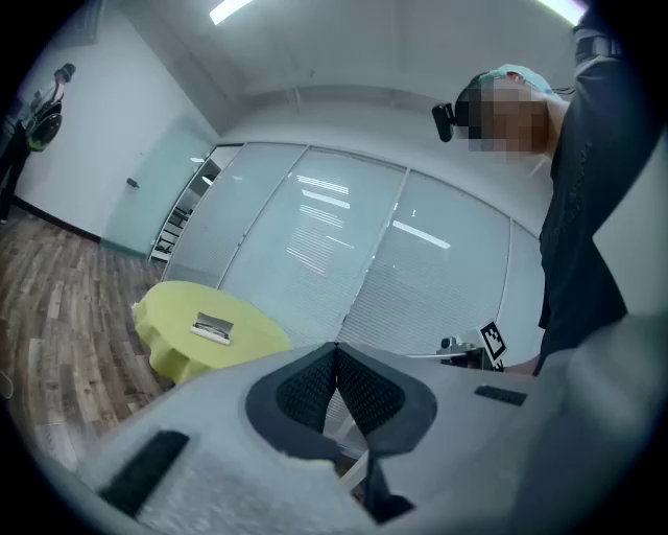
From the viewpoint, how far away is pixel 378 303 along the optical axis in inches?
40.90

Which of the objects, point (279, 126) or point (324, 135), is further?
point (279, 126)

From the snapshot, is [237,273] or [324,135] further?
[324,135]

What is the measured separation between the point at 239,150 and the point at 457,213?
274.6 centimetres

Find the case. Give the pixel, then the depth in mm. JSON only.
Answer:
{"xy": [211, 329], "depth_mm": 518}

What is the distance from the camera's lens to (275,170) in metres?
1.49

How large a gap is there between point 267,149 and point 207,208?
1035 mm

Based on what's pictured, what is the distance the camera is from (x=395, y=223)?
3.800ft

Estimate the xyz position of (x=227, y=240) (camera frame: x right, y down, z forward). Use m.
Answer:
(-1.043, -0.245, 1.353)

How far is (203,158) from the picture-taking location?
190.7 cm

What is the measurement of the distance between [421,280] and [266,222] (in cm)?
135.7

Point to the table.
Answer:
[172, 327]

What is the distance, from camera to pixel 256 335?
0.73 meters

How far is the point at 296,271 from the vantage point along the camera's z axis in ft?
3.88

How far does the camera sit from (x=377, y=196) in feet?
4.07

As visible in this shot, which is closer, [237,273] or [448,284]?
[448,284]

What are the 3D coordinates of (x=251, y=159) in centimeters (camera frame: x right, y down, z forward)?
(-104.9, -134.6, 162.9)

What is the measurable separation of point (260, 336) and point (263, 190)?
137.2 cm

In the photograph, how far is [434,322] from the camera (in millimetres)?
944
